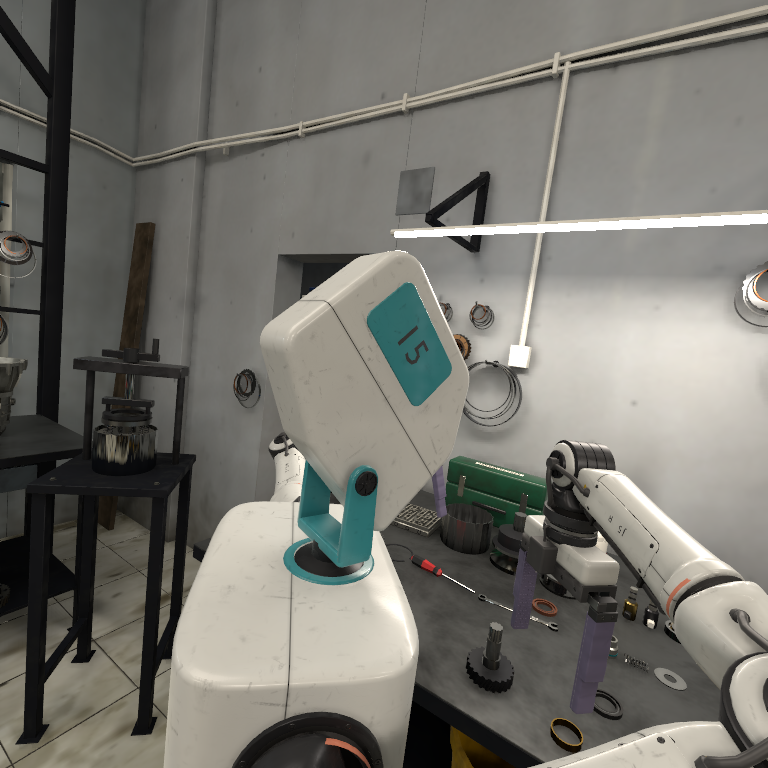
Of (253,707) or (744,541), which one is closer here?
(253,707)

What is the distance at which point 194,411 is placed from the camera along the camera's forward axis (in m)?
2.729

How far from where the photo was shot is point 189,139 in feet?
8.464

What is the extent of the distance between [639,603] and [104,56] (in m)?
3.978

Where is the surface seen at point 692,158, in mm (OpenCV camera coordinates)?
(951, -695, 1284)

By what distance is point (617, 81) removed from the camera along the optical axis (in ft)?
4.556

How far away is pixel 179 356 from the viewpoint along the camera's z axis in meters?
2.687

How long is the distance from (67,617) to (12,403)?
1074 mm

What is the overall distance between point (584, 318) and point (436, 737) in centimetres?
135.2

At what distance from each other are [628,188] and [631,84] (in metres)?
0.336

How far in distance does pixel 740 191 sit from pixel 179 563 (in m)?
2.451

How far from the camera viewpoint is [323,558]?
0.451 m

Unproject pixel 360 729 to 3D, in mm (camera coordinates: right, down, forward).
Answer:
(-18, 261, 315)

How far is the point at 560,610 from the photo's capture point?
1051mm

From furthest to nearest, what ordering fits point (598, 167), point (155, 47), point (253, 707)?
point (155, 47) > point (598, 167) > point (253, 707)

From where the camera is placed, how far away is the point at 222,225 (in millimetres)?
2532

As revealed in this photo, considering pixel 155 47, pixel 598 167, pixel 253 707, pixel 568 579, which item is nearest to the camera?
pixel 253 707

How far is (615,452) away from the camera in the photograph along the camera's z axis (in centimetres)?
141.4

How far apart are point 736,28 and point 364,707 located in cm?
189.2

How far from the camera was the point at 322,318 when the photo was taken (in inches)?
14.97

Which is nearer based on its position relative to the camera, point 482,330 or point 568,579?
point 568,579

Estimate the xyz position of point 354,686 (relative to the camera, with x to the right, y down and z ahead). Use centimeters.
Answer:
(-2.2, 22.8, 31.4)

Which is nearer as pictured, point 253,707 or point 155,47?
point 253,707
